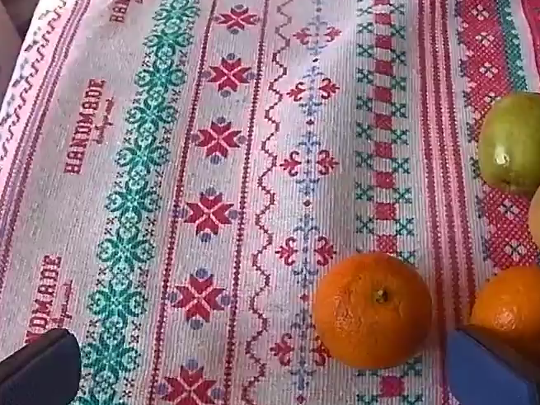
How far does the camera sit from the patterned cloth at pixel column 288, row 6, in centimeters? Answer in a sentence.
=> The patterned cloth at pixel column 288, row 6 sits 24.1 centimeters from the camera.
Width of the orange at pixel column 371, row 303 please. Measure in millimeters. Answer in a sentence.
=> To grasp the orange at pixel column 371, row 303, the gripper must open about 31 millimeters.
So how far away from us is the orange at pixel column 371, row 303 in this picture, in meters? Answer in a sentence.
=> The camera is separated from the orange at pixel column 371, row 303 by 0.152 meters.
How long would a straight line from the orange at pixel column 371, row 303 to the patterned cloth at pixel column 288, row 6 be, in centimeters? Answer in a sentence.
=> Going straight from the orange at pixel column 371, row 303 to the patterned cloth at pixel column 288, row 6 covers 13.7 centimeters.
